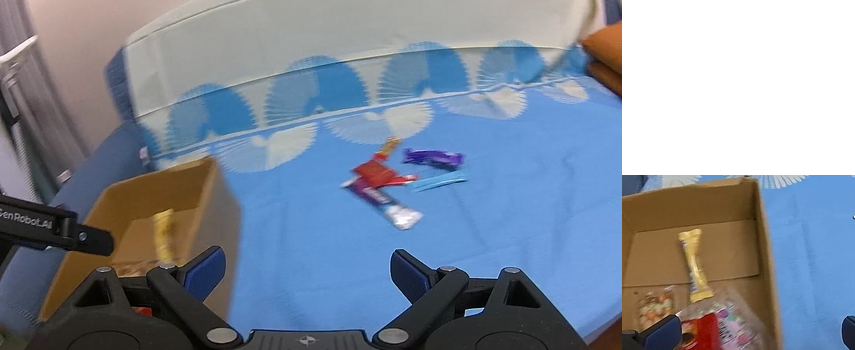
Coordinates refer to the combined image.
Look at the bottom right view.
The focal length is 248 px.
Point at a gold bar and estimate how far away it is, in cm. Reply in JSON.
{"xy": [694, 264], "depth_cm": 39.0}
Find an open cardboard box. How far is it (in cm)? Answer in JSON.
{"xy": [766, 248], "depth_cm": 33.7}
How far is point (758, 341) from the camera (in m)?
0.34
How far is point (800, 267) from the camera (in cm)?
45.0
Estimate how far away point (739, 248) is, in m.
0.44
